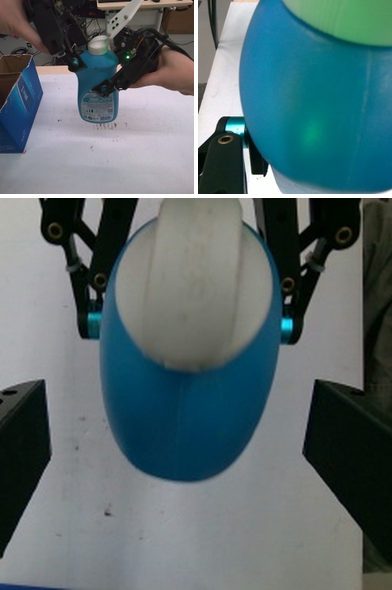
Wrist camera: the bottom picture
what is distance of the spot at pixel <372, 422> to the camera -> approx. 0.086 meters
what is the distance from camera to the bottle located at <185, 419> minus the distance to the cap located at <193, 279> -> approx. 0.027 meters
Between the spot at pixel <263, 551> and the spot at pixel <218, 440>, which is nearer the lens? -> the spot at pixel <218, 440>
Can you tell how far the spot at pixel <28, 318> is from the camera? -> approx. 0.371 meters
How far do you reckon the cap located at <193, 279> is from the spot at pixel <218, 440>? -> approx. 0.050 meters
